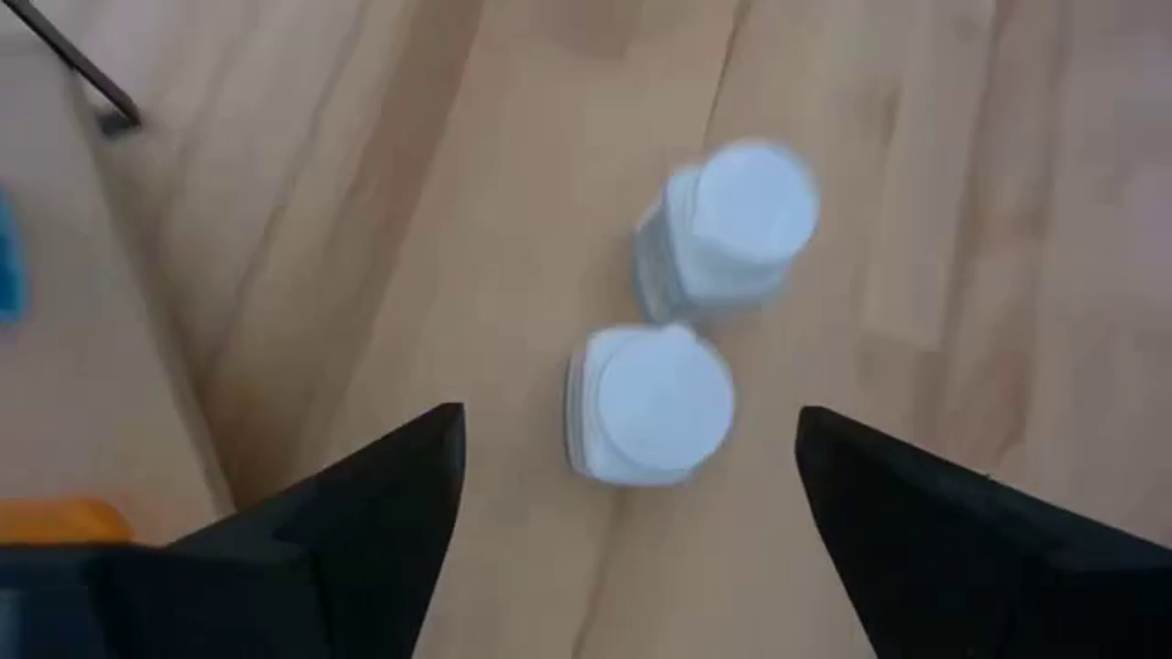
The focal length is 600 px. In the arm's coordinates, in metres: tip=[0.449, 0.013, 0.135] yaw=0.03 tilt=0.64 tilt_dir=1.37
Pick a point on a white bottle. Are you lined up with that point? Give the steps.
White bottle: pixel (726, 229)
Where the gripper would land if lowered vertically: (585, 461)
Offset right in the image ≈ 0.038 m
Offset up in the image ≈ 0.067 m
Image right, in the arm's axes = (cos(yaw), sin(yaw)) = (cos(0.03), sin(0.03)) = (1.000, 0.030)
Image up, in the arm's axes = (-sin(yaw), cos(yaw)) = (-0.030, 1.000)
Move = offset right * image right + offset up * image up = 0.038 * (1.000, 0.030) + 0.067 * (-0.030, 1.000) = (0.036, 0.068) m
Goal = tip + move = (0.449, 0.013) + (0.036, 0.068) = (0.485, 0.081) m
Length of the move = sqrt(0.036^2 + 0.068^2) = 0.077 m
Lined up (within 0.02 m)? 0.077 >= 0.02, so no
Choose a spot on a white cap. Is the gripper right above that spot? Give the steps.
White cap: pixel (665, 383)
Where the gripper would land if lowered vertically: (585, 461)
Offset right in the image ≈ 0.020 m
Offset up in the image ≈ 0.020 m
Image right, in the arm's axes = (cos(yaw), sin(yaw)) = (cos(0.03), sin(0.03)) = (1.000, 0.030)
Image up, in the arm's axes = (-sin(yaw), cos(yaw)) = (-0.030, 1.000)
Move = offset right * image right + offset up * image up = 0.020 * (1.000, 0.030) + 0.020 * (-0.030, 1.000) = (0.019, 0.021) m
Goal = tip + move = (0.449, 0.013) + (0.019, 0.021) = (0.468, 0.034) m
Length of the move = sqrt(0.019^2 + 0.021^2) = 0.028 m
Lined up (within 0.02 m)? 0.028 >= 0.02, so no
